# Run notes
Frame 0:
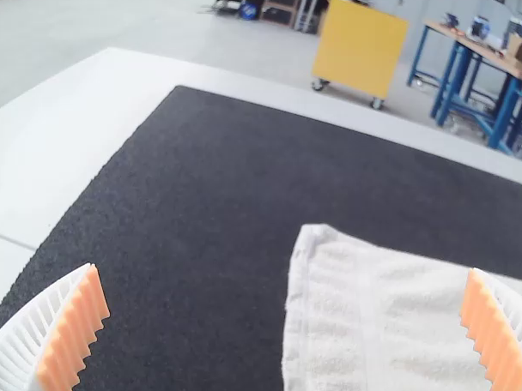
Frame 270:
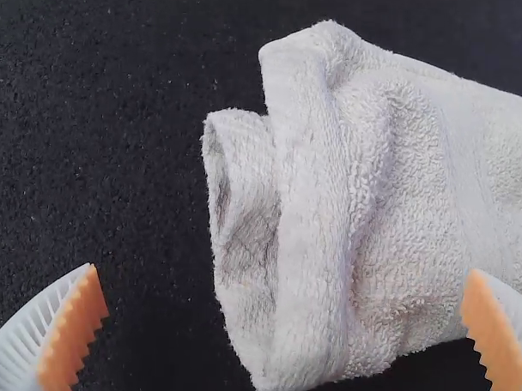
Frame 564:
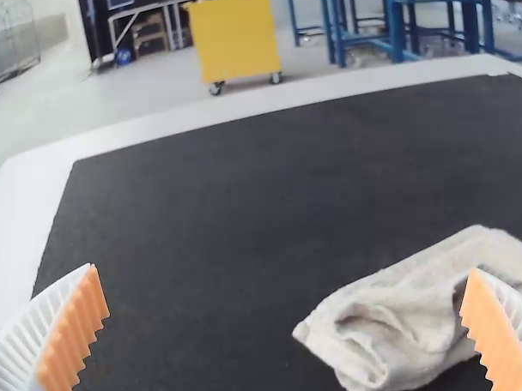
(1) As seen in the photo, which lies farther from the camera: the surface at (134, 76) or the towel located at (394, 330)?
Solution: The surface at (134, 76) is more distant.
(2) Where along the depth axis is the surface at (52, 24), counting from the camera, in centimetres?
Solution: Looks like 685.3 cm.
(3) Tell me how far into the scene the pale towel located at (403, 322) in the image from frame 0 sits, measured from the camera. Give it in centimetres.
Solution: Roughly 41.8 cm.
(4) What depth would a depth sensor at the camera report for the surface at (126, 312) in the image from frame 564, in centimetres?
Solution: It's roughly 42.8 cm from the lens.
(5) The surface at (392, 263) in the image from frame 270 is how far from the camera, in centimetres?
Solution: About 12.4 cm from the camera.
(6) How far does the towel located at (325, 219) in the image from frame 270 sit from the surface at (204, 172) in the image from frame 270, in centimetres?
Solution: I'd say 4.9 cm.
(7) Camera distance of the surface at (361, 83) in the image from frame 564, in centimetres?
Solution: The camera is 99.7 cm from the surface at (361, 83) in the image from frame 564.
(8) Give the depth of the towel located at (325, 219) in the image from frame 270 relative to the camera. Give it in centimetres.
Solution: Depth: 11.0 cm.
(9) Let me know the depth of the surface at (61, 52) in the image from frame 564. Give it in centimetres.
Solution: It's 708.7 cm away.
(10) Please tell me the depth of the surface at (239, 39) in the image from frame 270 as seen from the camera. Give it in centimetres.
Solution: Depth: 16.0 cm.
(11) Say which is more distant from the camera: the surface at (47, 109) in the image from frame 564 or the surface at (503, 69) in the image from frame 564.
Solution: It would be the surface at (47, 109) in the image from frame 564.
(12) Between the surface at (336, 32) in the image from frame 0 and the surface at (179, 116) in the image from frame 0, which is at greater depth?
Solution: The surface at (336, 32) in the image from frame 0.
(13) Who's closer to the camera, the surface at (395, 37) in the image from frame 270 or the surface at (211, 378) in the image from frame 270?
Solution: The surface at (211, 378) in the image from frame 270 is closer.
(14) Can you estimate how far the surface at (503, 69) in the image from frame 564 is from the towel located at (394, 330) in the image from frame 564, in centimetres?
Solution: I get 94.4 cm.
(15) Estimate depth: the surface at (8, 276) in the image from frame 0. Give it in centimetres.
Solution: I'd say 34.4 cm.
